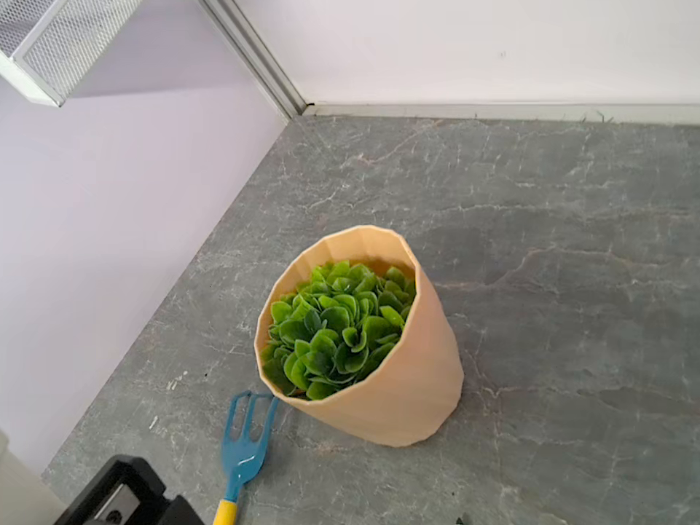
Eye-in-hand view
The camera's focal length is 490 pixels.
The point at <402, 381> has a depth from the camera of 0.315 metres.
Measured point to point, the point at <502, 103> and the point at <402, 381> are 0.363 metres apart.
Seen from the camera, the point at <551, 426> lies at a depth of 0.350 metres.
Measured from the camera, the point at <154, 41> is 0.694 metres away.
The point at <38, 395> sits 0.661 metres from the camera.
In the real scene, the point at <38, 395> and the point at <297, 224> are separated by 0.452 metres, point to point.
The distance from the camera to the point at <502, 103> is 0.566 metres.
